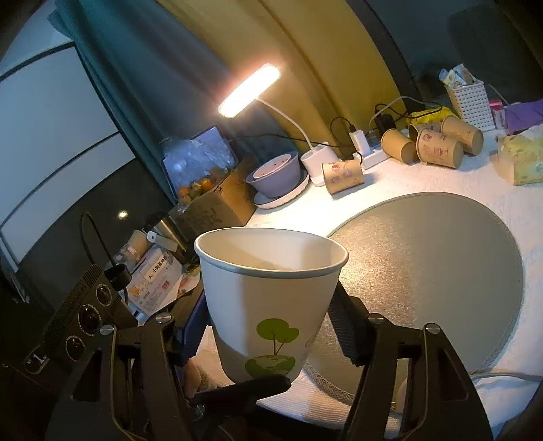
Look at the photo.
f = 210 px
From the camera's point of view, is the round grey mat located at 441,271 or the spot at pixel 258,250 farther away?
round grey mat located at 441,271
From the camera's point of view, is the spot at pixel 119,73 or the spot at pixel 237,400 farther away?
spot at pixel 119,73
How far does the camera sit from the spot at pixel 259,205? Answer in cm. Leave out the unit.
55.9
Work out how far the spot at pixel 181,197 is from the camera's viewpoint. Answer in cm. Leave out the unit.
56.3
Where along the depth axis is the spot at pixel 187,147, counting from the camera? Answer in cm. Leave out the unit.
60.4
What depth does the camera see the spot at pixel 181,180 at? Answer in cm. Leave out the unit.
63.1
